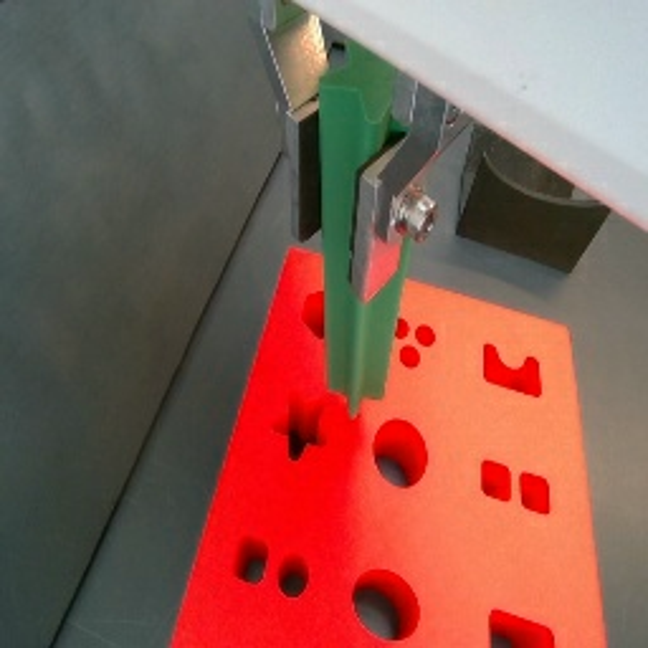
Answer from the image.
**Question:** At what distance from the camera does the spot at (x=322, y=603) appear?
(a) 5.8 inches
(b) 18.8 inches
(c) 12.7 inches
(d) 8.5 inches
**Answer:** d

**Question:** In this photo, does the spot at (x=256, y=451) lie less than 4 inches from the point the shot was taken from?
(a) No
(b) Yes
**Answer:** a

**Question:** Depth check: which is nearer the camera, the spot at (x=115, y=31) or the spot at (x=54, y=297)?
(a) the spot at (x=115, y=31)
(b) the spot at (x=54, y=297)
**Answer:** b

